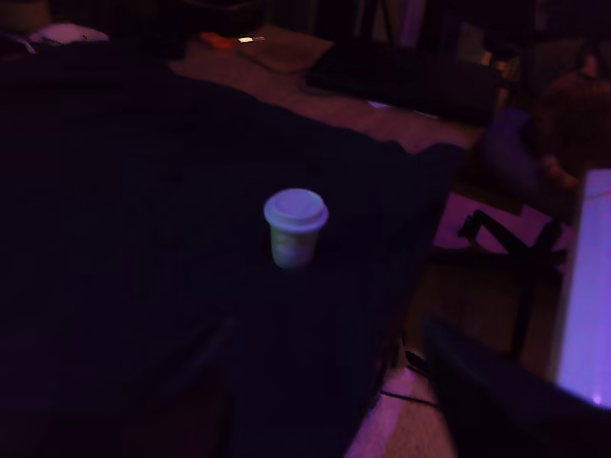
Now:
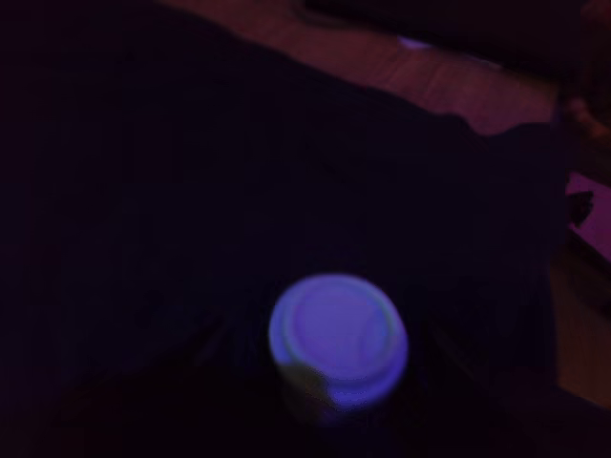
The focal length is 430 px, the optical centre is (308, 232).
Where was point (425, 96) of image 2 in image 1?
[380, 134]
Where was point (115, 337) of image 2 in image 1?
[190, 231]
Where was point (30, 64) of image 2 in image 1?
[137, 114]
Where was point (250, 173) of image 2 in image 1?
[263, 167]
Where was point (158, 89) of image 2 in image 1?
[211, 127]
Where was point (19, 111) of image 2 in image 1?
[133, 137]
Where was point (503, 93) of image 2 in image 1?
[436, 132]
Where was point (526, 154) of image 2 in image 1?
[433, 159]
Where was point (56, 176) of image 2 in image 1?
[156, 167]
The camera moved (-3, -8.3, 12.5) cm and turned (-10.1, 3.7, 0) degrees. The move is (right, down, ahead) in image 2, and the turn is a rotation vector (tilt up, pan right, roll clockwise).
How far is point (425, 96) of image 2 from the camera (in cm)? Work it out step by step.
In image 1: (380, 134)
Lens distortion: small
With the camera's turn undone = (380, 134) rotated by (10.1, -3.7, 0) degrees = (355, 51)
Parallax in x = 355 - 425 = -70 px
Pixels from centre = 355 - 308 = 47 px
Depth = (focal length · move right - pixels from centre · move ahead) / parallax = (430 · (-3) - 47 · 12.5) / (-70) = (-1290 - 587.5) / (-70) = -1877.5 / (-70) = 26.8 cm
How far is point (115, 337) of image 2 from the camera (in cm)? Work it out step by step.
In image 1: (190, 231)
Lens distortion: small
With the camera's turn undone = (190, 231) rotated by (10.1, -3.7, 0) degrees = (157, 154)
Parallax in y = 154 - 337 = -183 px
Pixels from centre = 154 - 232 = -78 px
Depth = (focal length · move down - pixels from centre · move ahead) / parallax = (430 · (-8.3) - (-78) · 12.5) / (-183) = (-3569 - (-975)) / (-183) = -2594 / (-183) = 14.2 cm
